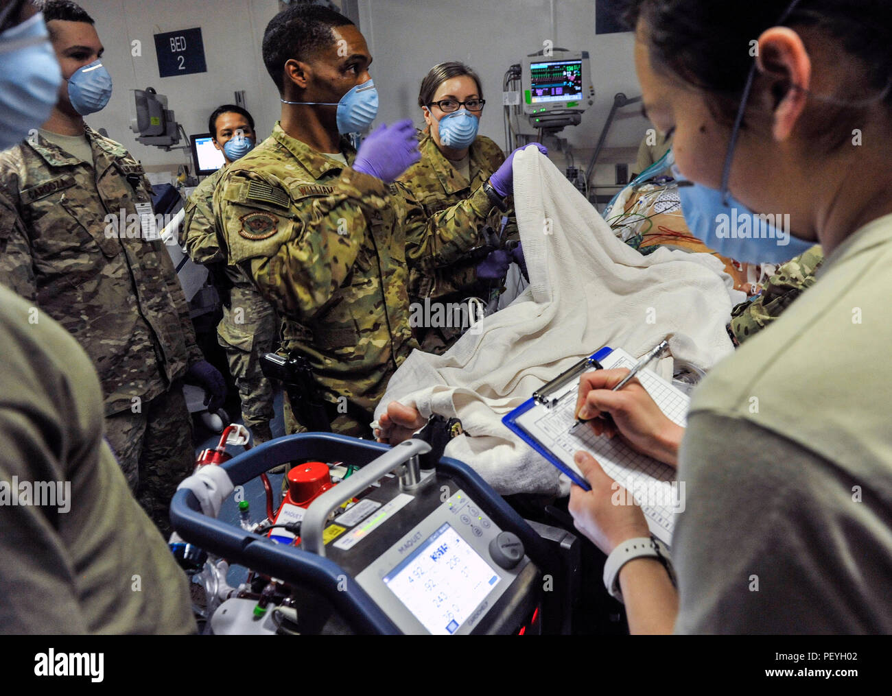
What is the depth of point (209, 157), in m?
4.141
